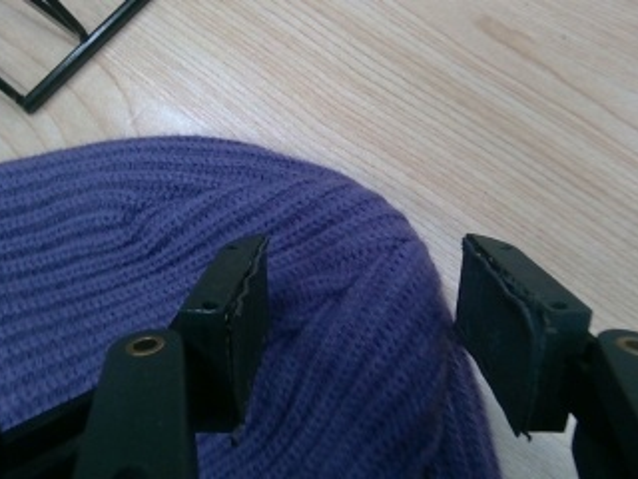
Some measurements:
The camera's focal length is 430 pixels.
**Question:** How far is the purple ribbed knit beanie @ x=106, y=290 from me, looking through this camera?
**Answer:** Maybe 12.0 cm.

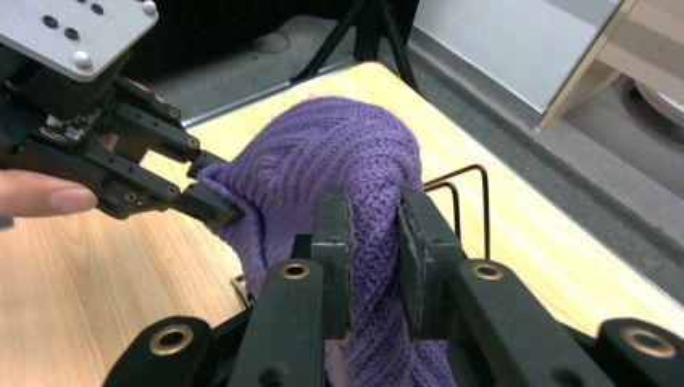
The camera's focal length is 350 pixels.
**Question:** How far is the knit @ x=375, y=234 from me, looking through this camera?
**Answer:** Maybe 9.4 cm.

